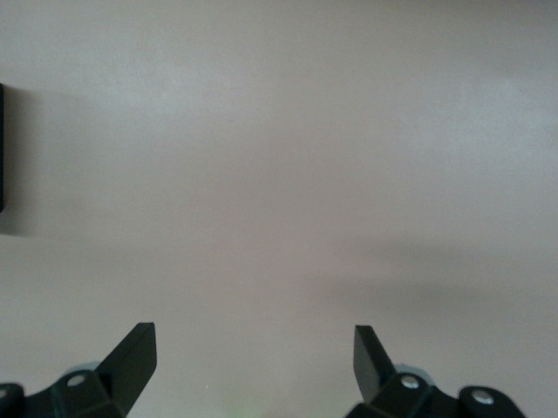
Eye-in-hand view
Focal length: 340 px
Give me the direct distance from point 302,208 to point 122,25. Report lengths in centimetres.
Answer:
Straight line: 41.3 centimetres.
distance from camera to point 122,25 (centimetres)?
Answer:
The depth is 53.2 centimetres.
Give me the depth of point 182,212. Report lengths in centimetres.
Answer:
That's 58.5 centimetres.
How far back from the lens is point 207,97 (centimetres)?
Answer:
Looks like 54.9 centimetres.
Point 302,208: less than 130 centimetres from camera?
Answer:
Yes.
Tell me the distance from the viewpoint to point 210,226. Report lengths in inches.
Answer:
Estimated at 23.1 inches.
